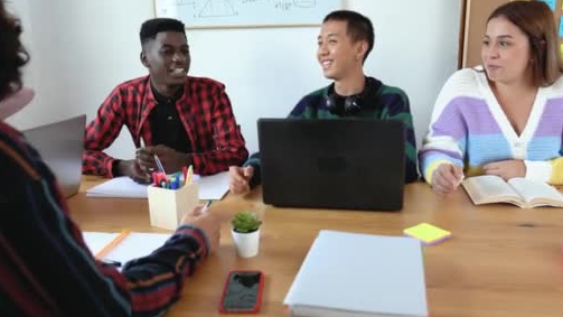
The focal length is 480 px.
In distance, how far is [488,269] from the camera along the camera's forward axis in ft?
2.69

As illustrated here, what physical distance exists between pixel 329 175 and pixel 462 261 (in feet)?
1.21

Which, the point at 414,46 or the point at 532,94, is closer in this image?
the point at 532,94

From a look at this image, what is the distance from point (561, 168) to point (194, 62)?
2.00 metres

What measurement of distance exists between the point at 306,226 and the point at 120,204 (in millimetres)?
516

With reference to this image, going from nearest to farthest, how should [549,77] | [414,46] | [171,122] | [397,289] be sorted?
[397,289] < [549,77] < [171,122] < [414,46]

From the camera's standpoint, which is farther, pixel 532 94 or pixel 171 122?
pixel 171 122

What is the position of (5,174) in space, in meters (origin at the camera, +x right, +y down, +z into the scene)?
(-0.29, 0.02, 0.50)

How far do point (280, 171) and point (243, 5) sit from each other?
170 centimetres

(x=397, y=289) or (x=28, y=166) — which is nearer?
(x=28, y=166)

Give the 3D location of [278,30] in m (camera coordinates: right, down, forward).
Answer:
(-0.02, -0.69, 2.60)

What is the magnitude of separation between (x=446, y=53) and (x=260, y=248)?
1908 mm

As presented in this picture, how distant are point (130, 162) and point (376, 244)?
0.93 meters

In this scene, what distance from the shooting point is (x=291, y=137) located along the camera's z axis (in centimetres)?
110

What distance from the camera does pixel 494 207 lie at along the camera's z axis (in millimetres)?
1140

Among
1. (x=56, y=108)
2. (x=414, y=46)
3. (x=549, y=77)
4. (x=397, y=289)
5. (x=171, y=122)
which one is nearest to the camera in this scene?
(x=397, y=289)

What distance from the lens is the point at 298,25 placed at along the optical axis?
255 centimetres

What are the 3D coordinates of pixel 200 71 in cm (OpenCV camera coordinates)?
(-46, -50, 276)

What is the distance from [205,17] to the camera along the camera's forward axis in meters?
2.66

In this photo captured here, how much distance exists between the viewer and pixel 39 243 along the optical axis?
52 centimetres

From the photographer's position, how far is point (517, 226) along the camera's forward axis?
3.33 ft

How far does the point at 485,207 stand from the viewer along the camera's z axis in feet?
3.75

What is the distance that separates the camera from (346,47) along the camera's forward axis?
1759mm
